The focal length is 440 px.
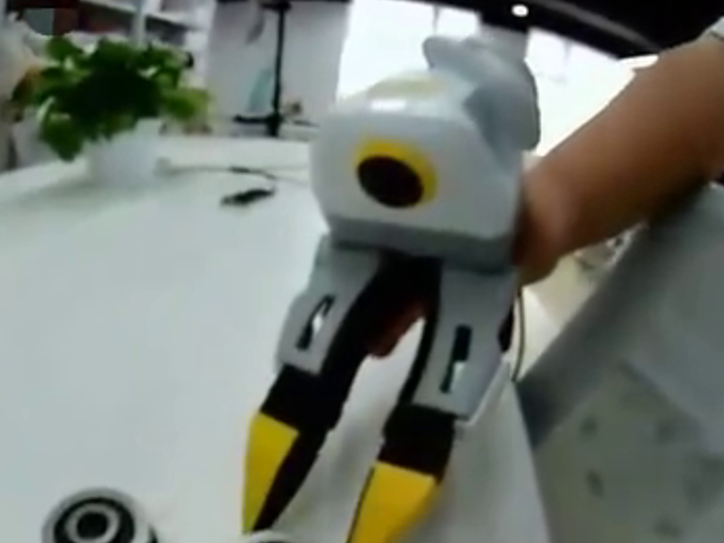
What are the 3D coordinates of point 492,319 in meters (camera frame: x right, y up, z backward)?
(0.048, -0.016, -0.157)

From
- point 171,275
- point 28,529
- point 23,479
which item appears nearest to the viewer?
point 28,529

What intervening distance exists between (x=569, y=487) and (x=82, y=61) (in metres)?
0.882

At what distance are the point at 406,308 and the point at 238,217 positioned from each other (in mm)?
410

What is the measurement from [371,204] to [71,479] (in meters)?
0.171

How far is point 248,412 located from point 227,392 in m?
0.021

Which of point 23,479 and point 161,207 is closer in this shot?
point 23,479

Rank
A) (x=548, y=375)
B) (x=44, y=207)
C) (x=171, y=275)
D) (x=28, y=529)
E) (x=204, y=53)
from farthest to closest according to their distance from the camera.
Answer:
(x=204, y=53), (x=44, y=207), (x=171, y=275), (x=548, y=375), (x=28, y=529)

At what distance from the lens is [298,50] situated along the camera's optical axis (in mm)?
4854

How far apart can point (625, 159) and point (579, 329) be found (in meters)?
0.120

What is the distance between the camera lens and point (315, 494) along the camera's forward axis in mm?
172

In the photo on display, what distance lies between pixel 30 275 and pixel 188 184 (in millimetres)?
459

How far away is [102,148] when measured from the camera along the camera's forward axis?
67.1 centimetres

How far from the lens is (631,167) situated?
0.226 m

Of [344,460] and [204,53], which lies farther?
[204,53]

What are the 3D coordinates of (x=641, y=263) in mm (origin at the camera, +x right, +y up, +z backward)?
(187, 16, -254)

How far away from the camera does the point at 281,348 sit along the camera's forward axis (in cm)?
17.3

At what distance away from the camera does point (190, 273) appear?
372 mm

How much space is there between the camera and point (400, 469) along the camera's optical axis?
5.26 inches

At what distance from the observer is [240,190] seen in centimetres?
72.9

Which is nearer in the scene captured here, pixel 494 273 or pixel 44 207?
pixel 494 273

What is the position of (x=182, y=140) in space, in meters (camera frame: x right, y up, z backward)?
(-0.650, 0.524, -1.534)

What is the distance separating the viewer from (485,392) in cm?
14.5
